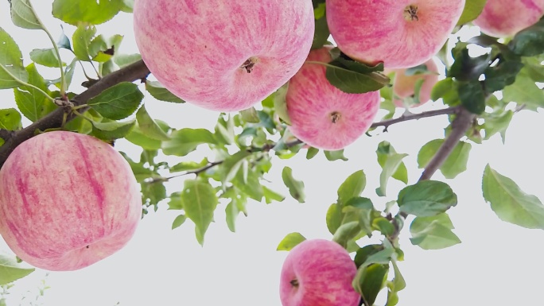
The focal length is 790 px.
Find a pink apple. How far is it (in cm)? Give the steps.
Location: (327, 106)
Endpoints: (296, 74), (356, 139)
Size in pixels = sqrt((356 - 296)**2 + (139 - 74)**2) = 88 px
Real size ~ 6.9 cm
Distance = focal length * real size / size in pixels = 790 * 6.9 / 88 = 61.9 cm
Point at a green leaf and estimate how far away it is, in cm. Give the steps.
Location: (199, 204)
Endpoints: (196, 180), (203, 244)
Size in pixels = sqrt((203 - 196)**2 + (244 - 180)**2) = 64 px
Real size ~ 6.1 cm
Distance = focal length * real size / size in pixels = 790 * 6.1 / 64 = 75.3 cm
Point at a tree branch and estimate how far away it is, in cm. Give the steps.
Location: (416, 117)
Endpoints: (371, 125), (460, 107)
Size in pixels = sqrt((460 - 371)**2 + (125 - 107)**2) = 91 px
Real size ~ 8.3 cm
Distance = focal length * real size / size in pixels = 790 * 8.3 / 91 = 72.1 cm
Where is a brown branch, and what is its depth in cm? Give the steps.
Location: (219, 162)
Endpoints: (145, 181), (299, 140)
Size in pixels = sqrt((299 - 145)**2 + (181 - 140)**2) = 159 px
Real size ~ 15.5 cm
Distance = focal length * real size / size in pixels = 790 * 15.5 / 159 = 77.0 cm
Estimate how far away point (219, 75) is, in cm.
48.2
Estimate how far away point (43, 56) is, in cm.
59.6
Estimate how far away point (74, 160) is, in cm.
52.2
